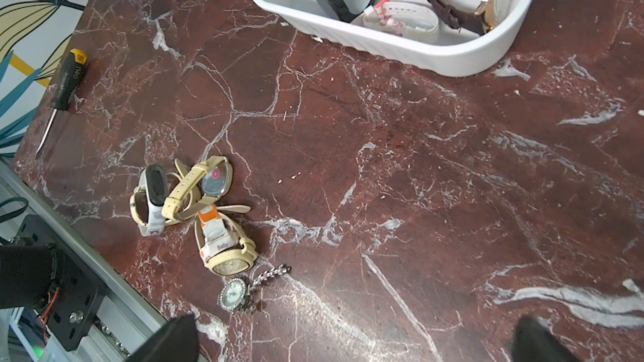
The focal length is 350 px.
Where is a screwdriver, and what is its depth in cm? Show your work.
Position in the image: (74, 61)
Edges: (39, 152), (80, 50)
Span in pixels = √((80 - 39)² + (152 - 50)²) = 110 px
Actual span ≈ 15.6 cm
Depth = focal length × actual span / span in pixels = 350 × 15.6 / 110 = 49.6 cm
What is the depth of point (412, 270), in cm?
25.9
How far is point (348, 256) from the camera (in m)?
0.281
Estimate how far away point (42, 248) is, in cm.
40.2
